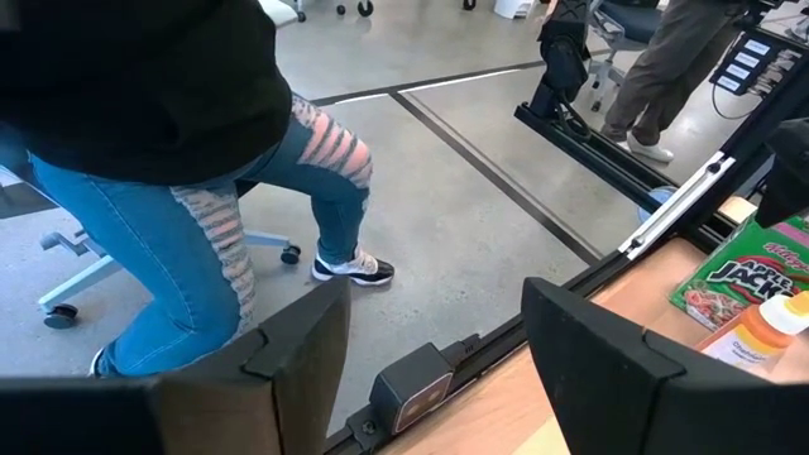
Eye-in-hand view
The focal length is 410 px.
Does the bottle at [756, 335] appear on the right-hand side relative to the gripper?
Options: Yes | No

Yes

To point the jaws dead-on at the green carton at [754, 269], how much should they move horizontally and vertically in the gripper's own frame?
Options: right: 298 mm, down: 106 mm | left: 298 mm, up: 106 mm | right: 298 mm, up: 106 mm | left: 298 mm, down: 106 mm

right: 298 mm, down: 106 mm

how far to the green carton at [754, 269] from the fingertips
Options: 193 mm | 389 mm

389 mm

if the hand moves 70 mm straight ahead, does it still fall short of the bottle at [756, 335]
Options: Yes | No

Yes

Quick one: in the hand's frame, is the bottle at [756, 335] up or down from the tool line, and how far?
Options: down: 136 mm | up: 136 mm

down: 136 mm

